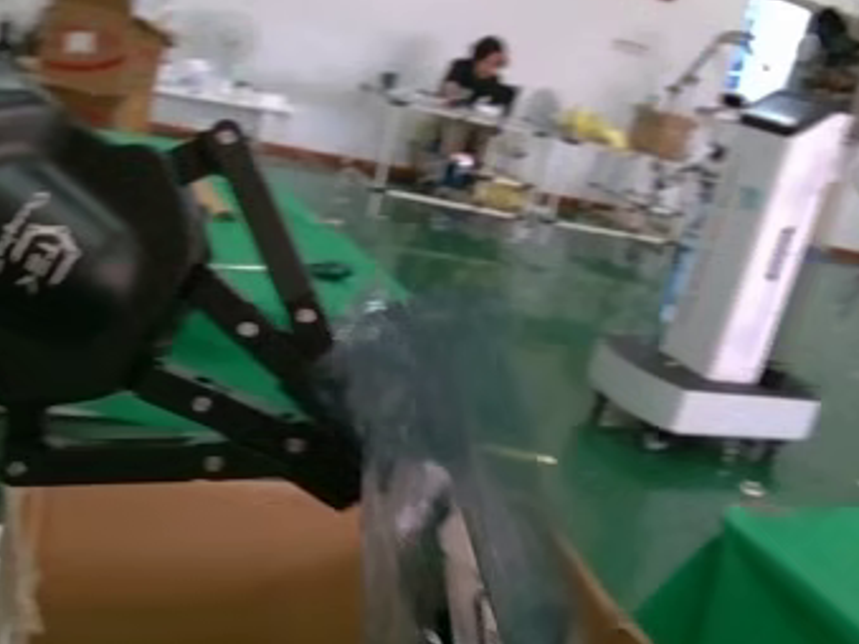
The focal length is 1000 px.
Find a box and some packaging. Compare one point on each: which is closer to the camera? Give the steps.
Box: at (97, 49), depth ~ 331.9 cm
Packaging: at (660, 133), depth ~ 609.7 cm
Depths: 331.9 < 609.7
Answer: box
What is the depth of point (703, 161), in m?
6.232
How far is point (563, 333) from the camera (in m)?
4.266
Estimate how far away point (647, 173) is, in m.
6.506
